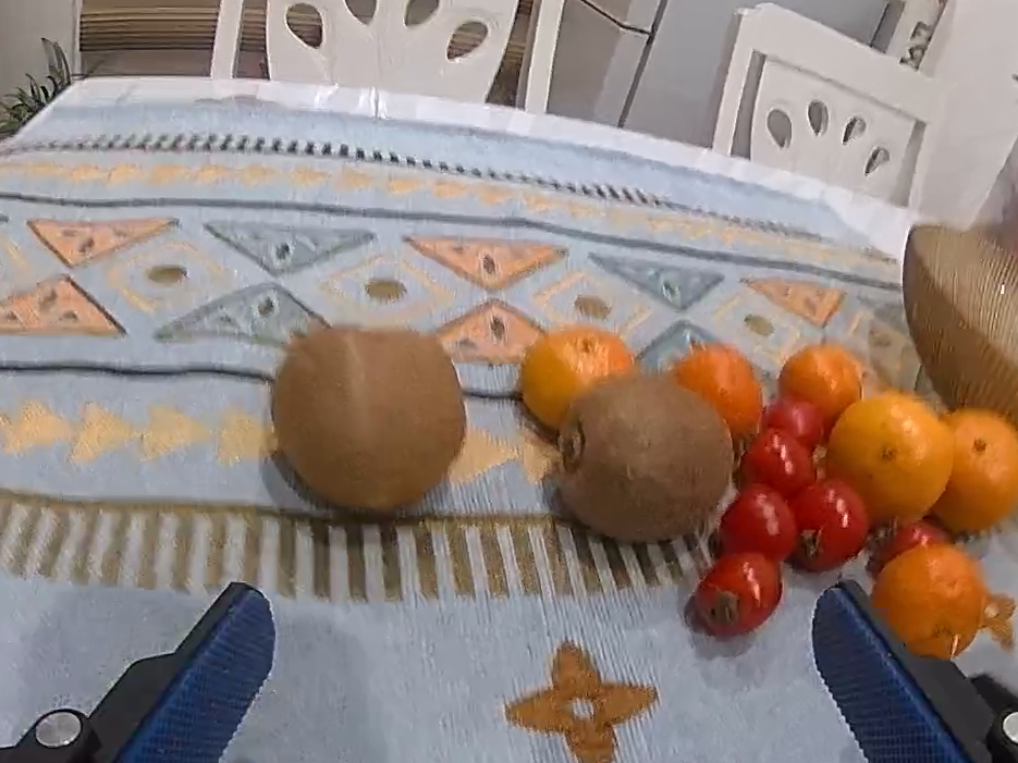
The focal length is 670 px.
Facing the lens head-on, would the red tomato @ 828,512 be off to your right or left?
left
Which direction, left or right as seen in the image, should the kiwi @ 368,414 be nudged to get it closer to the cherry tomato @ 737,595?
right
Suppose a robot labels objects in order along a horizontal pass, and the kiwi gets an earlier label than the red tomato @ 828,512. Did it start at the right or left?
left
Set down on a tray, which would leave less free space on it, the kiwi or the red tomato @ 828,512?
the kiwi
